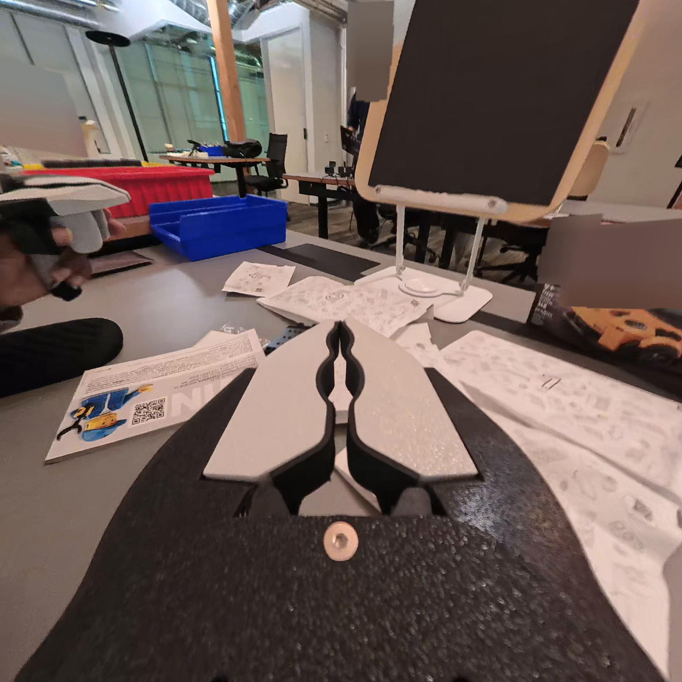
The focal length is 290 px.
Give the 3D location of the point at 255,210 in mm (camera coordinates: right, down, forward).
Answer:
(-210, -321, 703)

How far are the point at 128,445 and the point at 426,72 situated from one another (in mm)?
618

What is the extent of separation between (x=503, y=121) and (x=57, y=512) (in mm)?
615

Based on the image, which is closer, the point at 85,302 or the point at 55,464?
the point at 55,464

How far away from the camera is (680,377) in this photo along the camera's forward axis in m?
0.308

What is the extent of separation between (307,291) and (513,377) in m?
0.328

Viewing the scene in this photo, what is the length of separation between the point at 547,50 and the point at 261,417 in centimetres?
53.1

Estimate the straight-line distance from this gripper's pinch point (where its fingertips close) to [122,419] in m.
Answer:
0.263

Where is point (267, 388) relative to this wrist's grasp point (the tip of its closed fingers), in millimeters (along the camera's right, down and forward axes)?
(-23, 23, -57)

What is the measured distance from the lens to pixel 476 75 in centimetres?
39.2

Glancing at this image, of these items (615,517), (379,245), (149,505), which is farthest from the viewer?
(379,245)

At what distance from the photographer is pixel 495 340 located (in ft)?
1.281

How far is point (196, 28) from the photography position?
4.302 metres

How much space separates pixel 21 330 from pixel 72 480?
285mm

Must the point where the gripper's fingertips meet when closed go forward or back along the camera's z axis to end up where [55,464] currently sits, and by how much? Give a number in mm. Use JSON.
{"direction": "forward", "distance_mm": 96}

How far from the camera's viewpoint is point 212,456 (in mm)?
68

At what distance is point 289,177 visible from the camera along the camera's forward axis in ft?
7.394

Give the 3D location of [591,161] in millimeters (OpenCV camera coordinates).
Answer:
(1082, -774, 1236)

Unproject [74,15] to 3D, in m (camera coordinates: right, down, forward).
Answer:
(-4.174, -5.091, 4.474)

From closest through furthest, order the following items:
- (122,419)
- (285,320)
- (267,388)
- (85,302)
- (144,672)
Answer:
1. (144,672)
2. (267,388)
3. (122,419)
4. (285,320)
5. (85,302)

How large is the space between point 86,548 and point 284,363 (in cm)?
21.9

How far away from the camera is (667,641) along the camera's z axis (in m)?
0.157

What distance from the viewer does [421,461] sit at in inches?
2.62

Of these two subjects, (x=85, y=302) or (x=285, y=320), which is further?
(x=85, y=302)

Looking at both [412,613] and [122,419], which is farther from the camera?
[122,419]

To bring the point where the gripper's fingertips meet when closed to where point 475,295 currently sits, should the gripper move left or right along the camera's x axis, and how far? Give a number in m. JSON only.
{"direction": "right", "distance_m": 0.248}

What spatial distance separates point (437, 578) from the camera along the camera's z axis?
45 millimetres
